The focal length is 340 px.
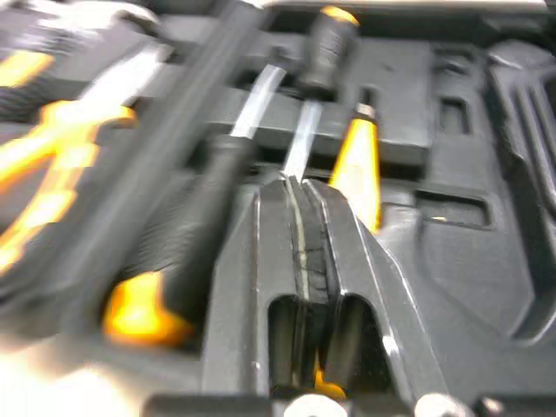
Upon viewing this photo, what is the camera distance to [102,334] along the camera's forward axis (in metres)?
0.10

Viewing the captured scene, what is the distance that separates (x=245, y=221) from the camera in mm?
71

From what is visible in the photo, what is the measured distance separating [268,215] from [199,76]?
130 millimetres

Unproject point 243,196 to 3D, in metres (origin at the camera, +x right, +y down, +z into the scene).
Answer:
(-0.014, -0.004, 0.135)

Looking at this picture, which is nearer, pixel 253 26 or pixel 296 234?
pixel 296 234

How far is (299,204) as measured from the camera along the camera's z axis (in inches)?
2.95

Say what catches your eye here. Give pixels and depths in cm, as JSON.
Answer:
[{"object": "screwdrivers", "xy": [306, 130], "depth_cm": 15.1}]

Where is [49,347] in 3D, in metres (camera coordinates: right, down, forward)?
(-0.068, 0.041, 0.100)

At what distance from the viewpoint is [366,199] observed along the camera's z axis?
11.3cm

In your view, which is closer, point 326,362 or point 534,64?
point 326,362

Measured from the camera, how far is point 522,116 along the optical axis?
151 mm

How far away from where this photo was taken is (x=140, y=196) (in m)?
0.13

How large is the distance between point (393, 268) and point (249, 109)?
120mm

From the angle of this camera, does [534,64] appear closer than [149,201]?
No

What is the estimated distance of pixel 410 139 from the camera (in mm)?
140

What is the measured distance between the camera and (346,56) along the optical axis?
0.18 metres

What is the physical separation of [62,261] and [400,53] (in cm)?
18.6

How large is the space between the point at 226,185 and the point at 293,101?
5.8 cm
